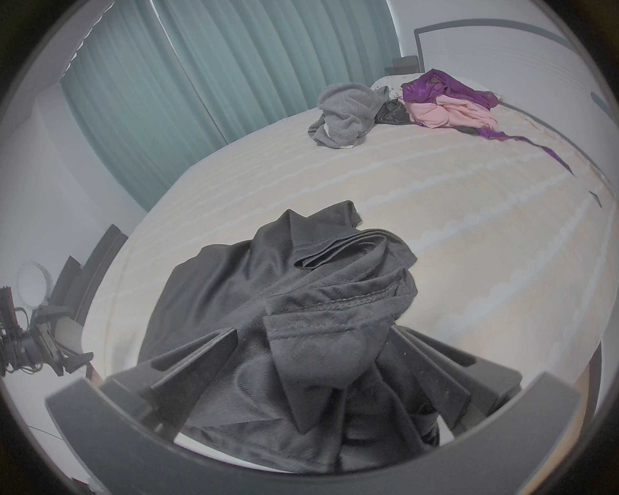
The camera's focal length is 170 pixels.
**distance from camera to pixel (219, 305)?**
0.144 m

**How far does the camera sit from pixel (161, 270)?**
0.262 m

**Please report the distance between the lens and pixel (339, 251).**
0.133 m

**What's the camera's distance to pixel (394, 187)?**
0.194 m

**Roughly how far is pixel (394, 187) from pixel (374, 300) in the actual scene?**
0.157 m

